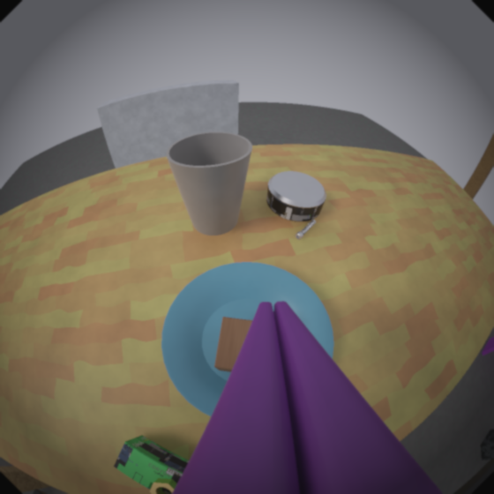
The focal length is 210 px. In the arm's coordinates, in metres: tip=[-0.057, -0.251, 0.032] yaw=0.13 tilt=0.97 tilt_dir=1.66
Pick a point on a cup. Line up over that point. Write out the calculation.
Cup: pixel (213, 183)
Spot straight below the gripper: (261, 336)
Offset right in the picture ≈ -0.045 m
Offset up in the picture ≈ 0.125 m
Picture right, in the arm's axes = (cos(yaw), sin(yaw)) = (cos(0.13), sin(0.13)) = (0.992, 0.130)
Picture up, in the arm's axes = (-sin(yaw), cos(yaw)) = (-0.130, 0.992)
Move = offset right × picture right + offset up × picture up = -0.045 × (0.992, 0.130) + 0.125 × (-0.130, 0.992) = (-0.061, 0.118) m
Goal = tip + move = (-0.057, -0.251) + (-0.061, 0.118) = (-0.118, -0.133) m
Length of the move = √((-0.061)² + 0.118²) = 0.133 m
Already lined up (within 0.02 m)? 0.133 ≥ 0.02, so no
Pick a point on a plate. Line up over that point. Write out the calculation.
Plate: pixel (235, 300)
Spot straight below the gripper: (261, 336)
Offset right in the picture ≈ -0.021 m
Offset up in the picture ≈ 0.046 m
Picture right, in the arm's axes = (cos(yaw), sin(yaw)) = (cos(0.13), sin(0.13)) = (0.992, 0.130)
Picture up, in the arm's axes = (-sin(yaw), cos(yaw)) = (-0.130, 0.992)
Move = offset right × picture right + offset up × picture up = -0.021 × (0.992, 0.130) + 0.046 × (-0.130, 0.992) = (-0.027, 0.043) m
Goal = tip + move = (-0.057, -0.251) + (-0.027, 0.043) = (-0.084, -0.208) m
Length of the move = √((-0.027)² + 0.043²) = 0.051 m
Already lined up (within 0.02 m)? 0.051 ≥ 0.02, so no
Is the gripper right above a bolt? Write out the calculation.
Bolt: pixel (304, 230)
Spot straight below the gripper: (261, 336)
Offset right in the picture ≈ 0.065 m
Offset up in the picture ≈ 0.142 m
Picture right, in the arm's axes = (cos(yaw), sin(yaw)) = (cos(0.13), sin(0.13)) = (0.992, 0.130)
Picture up, in the arm's axes = (-sin(yaw), cos(yaw)) = (-0.130, 0.992)
Move = offset right × picture right + offset up × picture up = 0.065 × (0.992, 0.130) + 0.142 × (-0.130, 0.992) = (0.046, 0.149) m
Goal = tip + move = (-0.057, -0.251) + (0.046, 0.149) = (-0.011, -0.102) m
Length of the move = √(0.046² + 0.149²) = 0.156 m
Lined up (within 0.02 m)? 0.156 ≥ 0.02, so no
